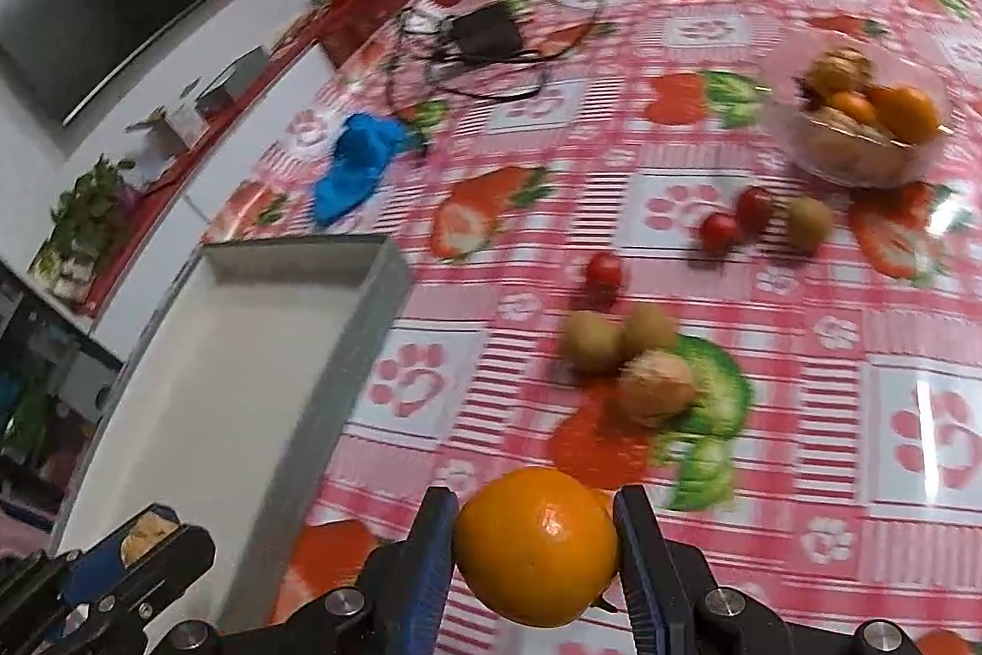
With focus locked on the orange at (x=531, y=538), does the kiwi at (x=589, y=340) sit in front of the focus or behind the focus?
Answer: behind the focus
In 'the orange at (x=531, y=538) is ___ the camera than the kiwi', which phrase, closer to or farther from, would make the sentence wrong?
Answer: farther from
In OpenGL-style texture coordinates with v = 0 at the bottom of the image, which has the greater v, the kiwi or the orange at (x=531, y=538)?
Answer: the kiwi
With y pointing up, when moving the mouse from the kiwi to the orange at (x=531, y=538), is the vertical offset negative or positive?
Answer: negative
